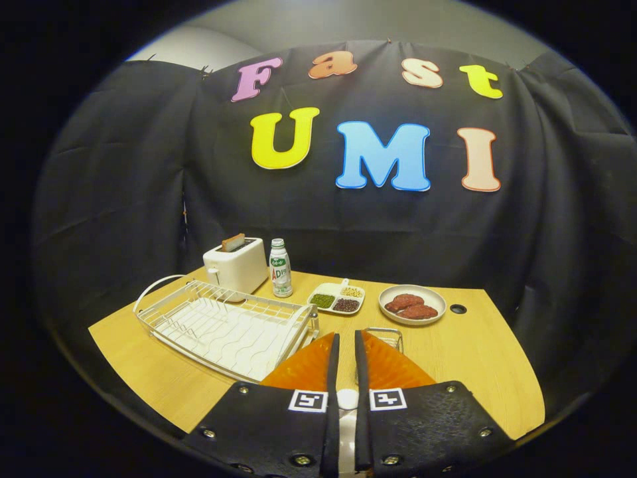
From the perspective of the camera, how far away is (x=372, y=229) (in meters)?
0.754

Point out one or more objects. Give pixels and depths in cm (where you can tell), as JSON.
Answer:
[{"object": "small bottle", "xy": [280, 267], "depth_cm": 60.3}, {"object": "light wooden table", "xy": [491, 358], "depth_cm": 28.7}, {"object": "white toaster", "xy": [237, 264], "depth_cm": 56.7}, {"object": "orange plate", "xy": [308, 368]}, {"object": "small wire basket", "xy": [383, 335]}, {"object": "white wire dish rack", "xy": [225, 326]}]

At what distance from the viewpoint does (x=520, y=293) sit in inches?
22.48

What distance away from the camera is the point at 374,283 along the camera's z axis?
28.07 inches

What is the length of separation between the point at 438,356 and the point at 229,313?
518 mm

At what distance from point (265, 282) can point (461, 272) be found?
73.0 cm

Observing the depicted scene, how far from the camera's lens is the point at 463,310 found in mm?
495

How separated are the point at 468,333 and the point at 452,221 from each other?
0.452 metres

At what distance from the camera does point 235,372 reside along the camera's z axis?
27.9 cm

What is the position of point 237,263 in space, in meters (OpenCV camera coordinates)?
(-0.225, 0.073, 0.567)

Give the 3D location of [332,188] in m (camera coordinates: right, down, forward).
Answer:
(0.045, -0.205, 0.757)

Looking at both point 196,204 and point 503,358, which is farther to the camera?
point 196,204

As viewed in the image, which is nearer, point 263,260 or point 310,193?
point 263,260

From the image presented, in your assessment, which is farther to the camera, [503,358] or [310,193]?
[310,193]

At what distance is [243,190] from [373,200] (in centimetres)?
53.1

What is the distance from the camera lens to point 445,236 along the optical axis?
2.239ft

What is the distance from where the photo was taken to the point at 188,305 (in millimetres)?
526

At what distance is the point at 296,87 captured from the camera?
68.5 centimetres
